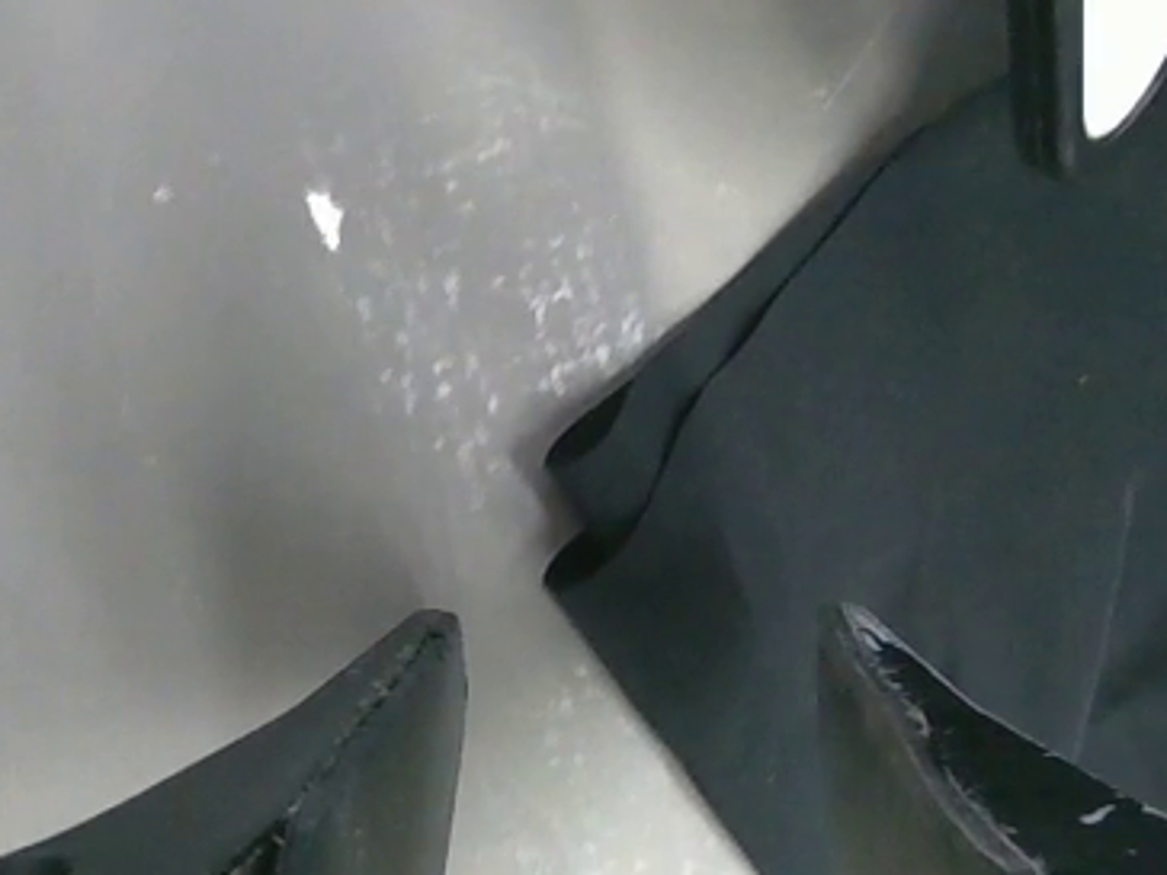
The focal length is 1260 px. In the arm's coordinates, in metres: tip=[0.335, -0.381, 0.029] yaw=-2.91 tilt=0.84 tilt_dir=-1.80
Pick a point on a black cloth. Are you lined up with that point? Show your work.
Black cloth: pixel (1110, 427)
Spot straight below the gripper: (595, 616)
Error right in the image ≈ 0.084 m
Error up in the image ≈ 0.020 m
Image right, in the arm's axes = (cos(yaw), sin(yaw)) = (cos(-2.91), sin(-2.91)) = (-0.973, -0.230)
Image up, in the arm's axes = (-sin(yaw), cos(yaw)) = (0.230, -0.973)
Move = error right × image right + error up × image up = 0.084 × (-0.973, -0.230) + 0.020 × (0.230, -0.973) = (-0.077, -0.039) m
New position = tip + move = (0.335, -0.381) + (-0.077, -0.039) = (0.258, -0.420) m
Distance to move = √((-0.077)² + (-0.039)²) = 0.086 m
Lined up (within 0.02 m)? 0.086 ≥ 0.02, so no
